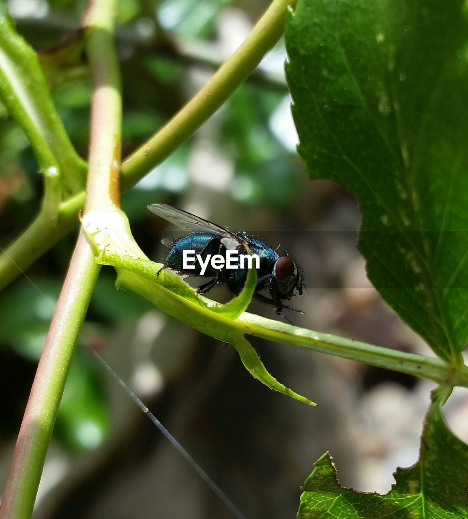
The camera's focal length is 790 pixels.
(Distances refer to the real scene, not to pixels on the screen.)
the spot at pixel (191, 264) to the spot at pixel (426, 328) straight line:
15 millimeters
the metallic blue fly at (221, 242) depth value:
50 millimeters
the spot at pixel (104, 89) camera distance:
49 millimeters
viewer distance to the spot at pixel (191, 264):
48 millimeters
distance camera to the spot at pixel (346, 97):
40 millimeters
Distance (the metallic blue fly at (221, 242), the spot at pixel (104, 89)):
12 millimeters
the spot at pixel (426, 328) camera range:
42 millimeters
